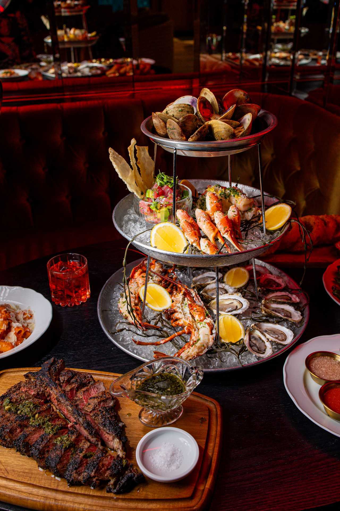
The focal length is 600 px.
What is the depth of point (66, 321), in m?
1.296
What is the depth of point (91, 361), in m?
1.178
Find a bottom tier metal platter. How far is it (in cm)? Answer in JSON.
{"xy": [169, 348], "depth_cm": 119.9}
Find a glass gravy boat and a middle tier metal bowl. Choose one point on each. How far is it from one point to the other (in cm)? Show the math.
Glass gravy boat: pixel (158, 402), depth ≈ 100.2 cm
Middle tier metal bowl: pixel (195, 257), depth ≈ 106.8 cm
Gap across the image ≈ 25.2 cm
Depth gap = 106.8 - 100.2 = 6.6 cm
Straight-line distance = √(gap across the image² + depth gap²) = √(25.2² + 6.6²) = 26.0 cm
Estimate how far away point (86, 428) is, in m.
0.987
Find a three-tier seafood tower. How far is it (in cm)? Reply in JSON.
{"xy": [220, 242], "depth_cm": 110.4}
